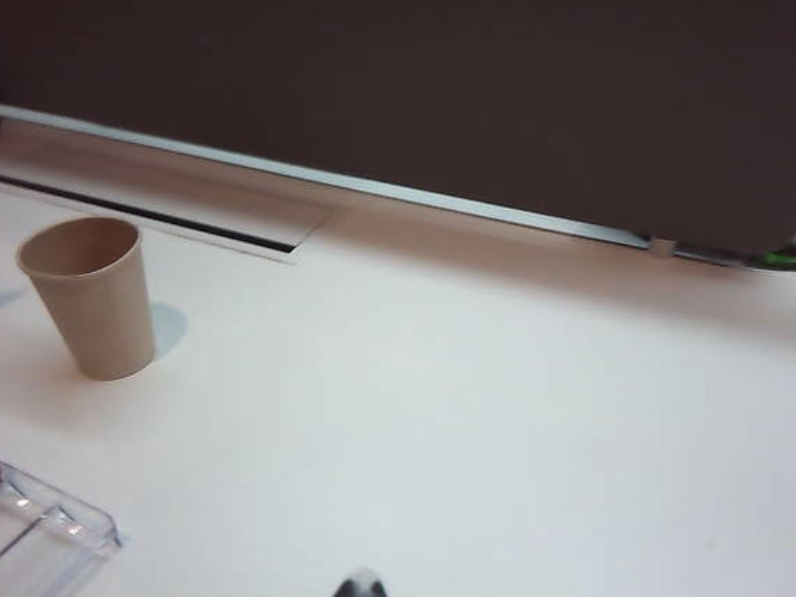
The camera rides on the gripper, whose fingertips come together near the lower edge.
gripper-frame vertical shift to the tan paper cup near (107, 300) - 4.5 inches down
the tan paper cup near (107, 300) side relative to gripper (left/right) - Left
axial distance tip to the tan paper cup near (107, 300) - 11.6 inches
